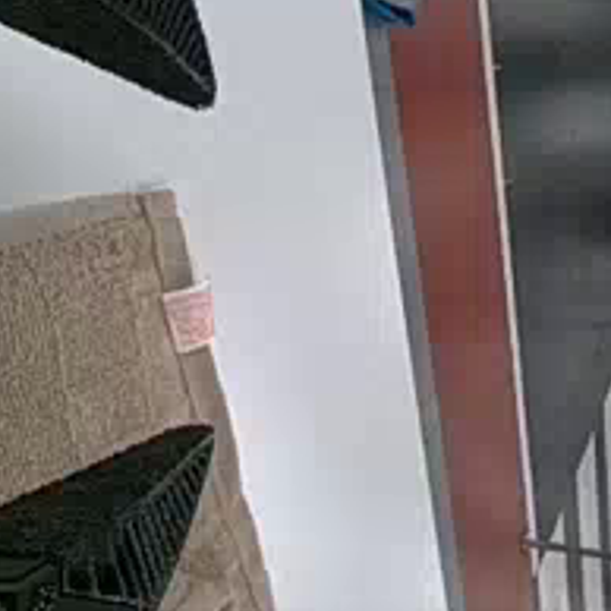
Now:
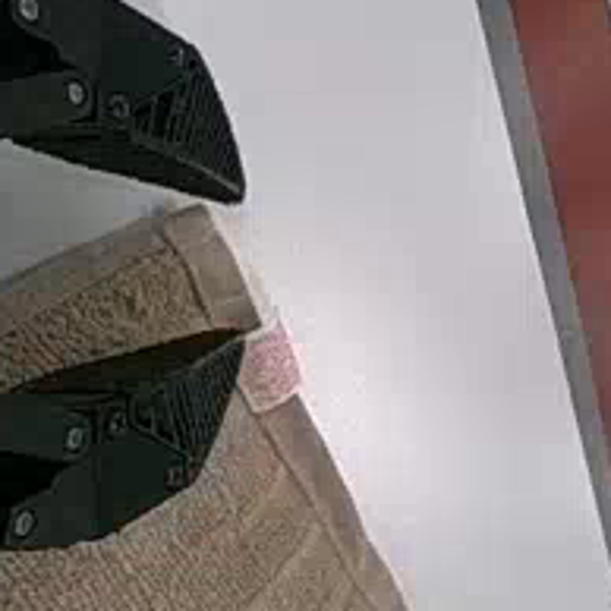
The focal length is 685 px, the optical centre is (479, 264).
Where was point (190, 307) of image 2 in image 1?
[149, 260]
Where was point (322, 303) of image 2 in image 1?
[233, 291]
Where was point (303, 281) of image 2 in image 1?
[221, 270]
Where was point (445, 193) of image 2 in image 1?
[334, 228]
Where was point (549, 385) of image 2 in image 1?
[402, 405]
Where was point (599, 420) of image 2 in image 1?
[450, 512]
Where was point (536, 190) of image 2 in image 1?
[407, 279]
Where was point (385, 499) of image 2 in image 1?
[261, 461]
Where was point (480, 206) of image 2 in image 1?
[360, 244]
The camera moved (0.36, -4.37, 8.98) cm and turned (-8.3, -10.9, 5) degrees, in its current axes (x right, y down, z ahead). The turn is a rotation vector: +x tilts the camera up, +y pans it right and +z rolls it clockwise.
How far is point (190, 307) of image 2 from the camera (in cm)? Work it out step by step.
Match in image 1: (149, 260)
Lens distortion: small
Corrected for the turn = (149, 260) rotated by (8.3, 10.9, -5) degrees = (292, 185)
Disparity in y = 185 - 307 = -122 px
Pixels from centre = 185 - 264 = -79 px
Depth = (focal length * move down - pixels from centre * move ahead) / disparity = (685 * (-4.37) - (-79) * 8.98) / (-122) = (-2993.45 - (-709.42)) / (-122) = -2284.03 / (-122) = 18.7 cm
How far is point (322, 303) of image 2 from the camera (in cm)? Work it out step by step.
Match in image 1: (233, 291)
Lens distortion: small
Corrected for the turn = (233, 291) rotated by (8.3, 10.9, -5) degrees = (371, 207)
Disparity in y = 207 - 303 = -96 px
Pixels from centre = 207 - 264 = -57 px
Depth = (focal length * move down - pixels from centre * move ahead) / disparity = (685 * (-4.37) - (-57) * 8.98) / (-96) = (-2993.45 - (-511.86)) / (-96) = -2481.59 / (-96) = 25.8 cm
